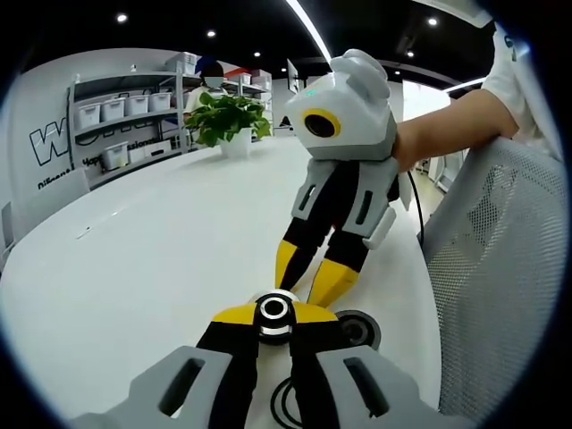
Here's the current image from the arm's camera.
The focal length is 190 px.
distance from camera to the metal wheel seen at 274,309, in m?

0.122 m

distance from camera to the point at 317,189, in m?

0.157 m

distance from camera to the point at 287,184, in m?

0.416 m

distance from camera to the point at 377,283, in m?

0.158 m

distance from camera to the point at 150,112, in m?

1.608 m

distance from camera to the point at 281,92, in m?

4.829 m

